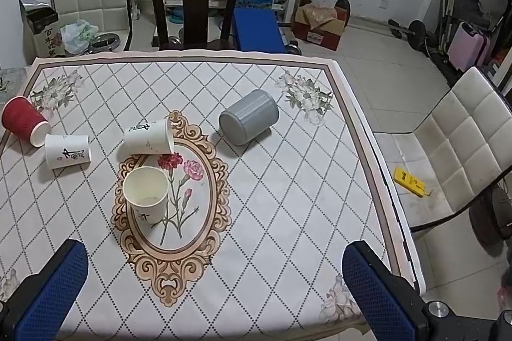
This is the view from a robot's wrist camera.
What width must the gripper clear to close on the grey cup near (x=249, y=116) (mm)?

82 millimetres.

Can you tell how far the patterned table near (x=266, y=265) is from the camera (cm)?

49.2 centimetres.

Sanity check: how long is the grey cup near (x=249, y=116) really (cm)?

13.4 centimetres.

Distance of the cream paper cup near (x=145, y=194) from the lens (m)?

0.480 metres.

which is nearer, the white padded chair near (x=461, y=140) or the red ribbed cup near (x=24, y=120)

The red ribbed cup.

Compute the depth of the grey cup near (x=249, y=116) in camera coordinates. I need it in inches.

23.4 inches.

